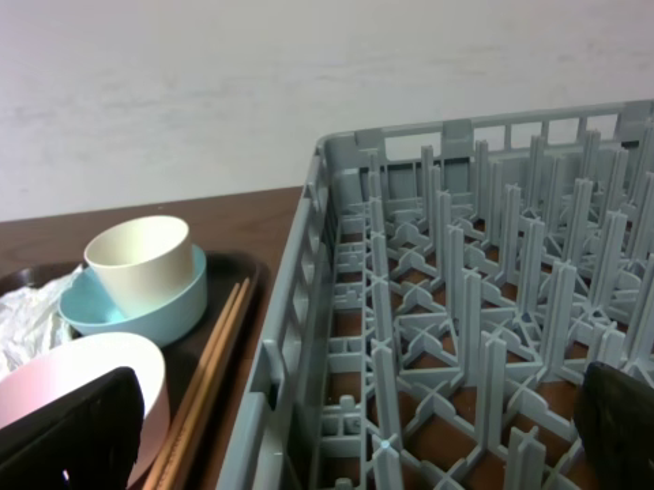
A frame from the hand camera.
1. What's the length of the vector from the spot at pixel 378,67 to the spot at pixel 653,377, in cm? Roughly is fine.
Looks like 44 cm.
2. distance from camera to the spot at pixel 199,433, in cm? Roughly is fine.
About 28 cm from the camera.
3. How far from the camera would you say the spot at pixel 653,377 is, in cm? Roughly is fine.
26 cm from the camera.
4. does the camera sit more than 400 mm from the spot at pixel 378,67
Yes
